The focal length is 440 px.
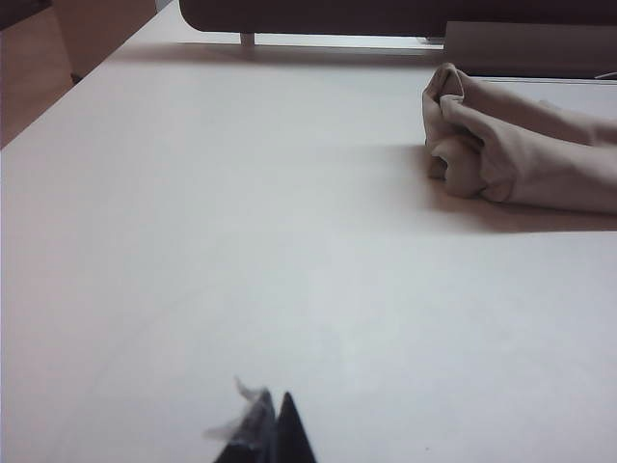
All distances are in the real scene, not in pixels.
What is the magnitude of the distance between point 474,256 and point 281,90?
0.36 metres

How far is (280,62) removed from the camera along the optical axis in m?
0.66

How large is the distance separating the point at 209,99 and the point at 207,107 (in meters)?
0.03

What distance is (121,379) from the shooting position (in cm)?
23.1

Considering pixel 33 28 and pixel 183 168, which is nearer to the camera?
pixel 183 168

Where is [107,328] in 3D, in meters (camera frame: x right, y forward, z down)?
(-0.123, 0.258, 0.056)

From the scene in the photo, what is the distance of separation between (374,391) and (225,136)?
1.063ft

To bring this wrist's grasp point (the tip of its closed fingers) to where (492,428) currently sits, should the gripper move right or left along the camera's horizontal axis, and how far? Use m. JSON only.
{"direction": "right", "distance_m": 0.094}

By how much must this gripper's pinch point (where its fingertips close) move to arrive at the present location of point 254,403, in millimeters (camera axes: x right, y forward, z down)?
(-22, 126, 48)

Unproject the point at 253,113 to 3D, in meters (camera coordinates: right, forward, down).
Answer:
(-0.074, 0.511, -0.139)

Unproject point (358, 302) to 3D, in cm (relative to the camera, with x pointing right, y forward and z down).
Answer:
(2.6, 27.7, 4.4)

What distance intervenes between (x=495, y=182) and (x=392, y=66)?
1.258ft

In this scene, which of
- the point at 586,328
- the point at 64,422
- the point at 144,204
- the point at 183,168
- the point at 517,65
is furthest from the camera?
the point at 517,65

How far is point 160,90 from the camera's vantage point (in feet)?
1.85

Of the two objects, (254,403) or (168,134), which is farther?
(168,134)

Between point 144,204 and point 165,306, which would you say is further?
point 144,204

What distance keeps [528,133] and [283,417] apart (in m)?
0.28

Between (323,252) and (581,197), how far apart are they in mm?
210

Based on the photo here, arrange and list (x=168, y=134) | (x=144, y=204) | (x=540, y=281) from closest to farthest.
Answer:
(x=540, y=281) < (x=144, y=204) < (x=168, y=134)

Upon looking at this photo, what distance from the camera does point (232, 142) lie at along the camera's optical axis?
452 mm

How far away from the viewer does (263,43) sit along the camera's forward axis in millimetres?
745

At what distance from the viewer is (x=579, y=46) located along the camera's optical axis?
0.69 m

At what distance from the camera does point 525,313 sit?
0.27 meters

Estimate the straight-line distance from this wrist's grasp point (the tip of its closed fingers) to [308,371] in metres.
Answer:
0.15

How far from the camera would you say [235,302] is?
10.86 inches

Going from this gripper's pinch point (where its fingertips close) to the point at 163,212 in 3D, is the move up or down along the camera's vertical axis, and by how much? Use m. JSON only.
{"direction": "up", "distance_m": 0.054}

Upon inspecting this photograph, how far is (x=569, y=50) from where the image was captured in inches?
27.43
